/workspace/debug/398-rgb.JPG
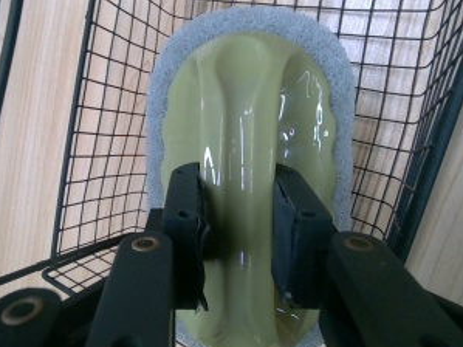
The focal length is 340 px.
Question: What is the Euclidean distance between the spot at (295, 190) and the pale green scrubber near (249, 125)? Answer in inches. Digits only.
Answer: 0.8

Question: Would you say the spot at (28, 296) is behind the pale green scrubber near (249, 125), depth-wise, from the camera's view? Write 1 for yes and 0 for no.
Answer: 0

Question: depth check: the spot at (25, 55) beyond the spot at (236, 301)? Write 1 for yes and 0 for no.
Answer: 1

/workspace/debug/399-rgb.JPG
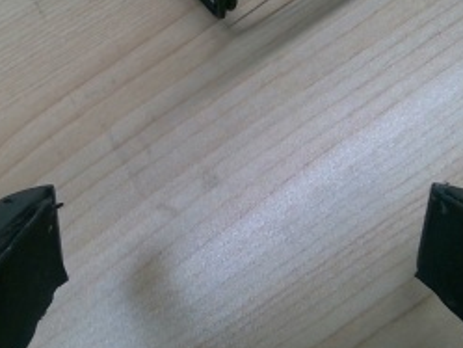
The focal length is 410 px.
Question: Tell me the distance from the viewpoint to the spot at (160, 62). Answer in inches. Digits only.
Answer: 5.8

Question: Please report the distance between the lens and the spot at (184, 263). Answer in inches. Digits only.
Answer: 4.9

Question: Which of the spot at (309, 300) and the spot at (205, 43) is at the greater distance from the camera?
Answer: spot at (205, 43)

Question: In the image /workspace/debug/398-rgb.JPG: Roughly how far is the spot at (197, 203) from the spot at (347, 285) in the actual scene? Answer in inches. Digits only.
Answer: 1.5

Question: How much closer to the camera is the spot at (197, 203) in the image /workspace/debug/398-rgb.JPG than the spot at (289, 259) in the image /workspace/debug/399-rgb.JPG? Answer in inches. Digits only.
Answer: 1.5

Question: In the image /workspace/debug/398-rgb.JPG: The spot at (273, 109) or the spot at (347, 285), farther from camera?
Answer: spot at (273, 109)

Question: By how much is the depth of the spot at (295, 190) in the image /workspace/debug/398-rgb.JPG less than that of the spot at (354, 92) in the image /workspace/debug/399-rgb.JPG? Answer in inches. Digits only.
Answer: 1.9

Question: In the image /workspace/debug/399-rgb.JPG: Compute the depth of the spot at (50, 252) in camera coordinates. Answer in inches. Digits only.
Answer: 3.3

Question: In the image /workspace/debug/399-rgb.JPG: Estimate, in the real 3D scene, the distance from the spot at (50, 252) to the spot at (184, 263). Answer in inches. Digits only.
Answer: 1.9

